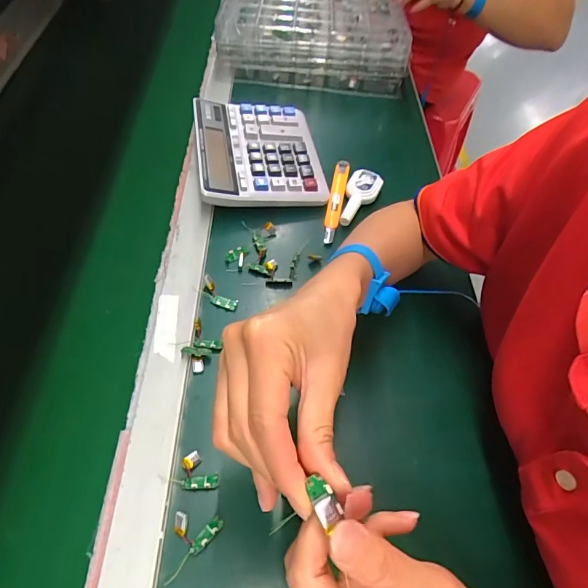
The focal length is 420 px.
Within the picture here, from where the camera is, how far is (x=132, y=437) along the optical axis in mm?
355

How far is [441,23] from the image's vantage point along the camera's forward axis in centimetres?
90.4

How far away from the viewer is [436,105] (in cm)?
108.1

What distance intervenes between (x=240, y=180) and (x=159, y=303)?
6.76 inches

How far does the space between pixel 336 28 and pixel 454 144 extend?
0.679 m

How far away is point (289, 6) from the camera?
0.667 meters

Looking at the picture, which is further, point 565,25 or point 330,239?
point 565,25

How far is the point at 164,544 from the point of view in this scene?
1.035 ft

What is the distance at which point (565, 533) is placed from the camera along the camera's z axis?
0.255 m

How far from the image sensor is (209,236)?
48.1 centimetres

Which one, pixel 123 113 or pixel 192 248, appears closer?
pixel 192 248

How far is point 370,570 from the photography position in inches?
6.76

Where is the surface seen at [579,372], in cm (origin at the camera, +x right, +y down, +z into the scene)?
(14.8, 4.1, 21.9)

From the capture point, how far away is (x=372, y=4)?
68.2 cm

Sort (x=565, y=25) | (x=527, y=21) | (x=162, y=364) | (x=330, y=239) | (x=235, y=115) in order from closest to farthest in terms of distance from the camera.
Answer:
(x=162, y=364) → (x=330, y=239) → (x=235, y=115) → (x=565, y=25) → (x=527, y=21)

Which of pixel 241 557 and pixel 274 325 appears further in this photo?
pixel 241 557

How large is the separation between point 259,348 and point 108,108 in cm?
101.2

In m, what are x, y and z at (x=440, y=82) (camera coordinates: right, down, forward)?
(0.363, -0.525, 1.039)

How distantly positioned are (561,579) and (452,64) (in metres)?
1.072

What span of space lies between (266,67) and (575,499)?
640 mm

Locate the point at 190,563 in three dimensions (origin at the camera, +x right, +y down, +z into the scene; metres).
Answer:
(-0.076, 0.196, 0.306)

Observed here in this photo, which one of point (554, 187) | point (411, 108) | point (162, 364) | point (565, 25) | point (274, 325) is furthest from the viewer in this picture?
point (565, 25)

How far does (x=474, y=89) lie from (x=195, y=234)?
3.422 feet
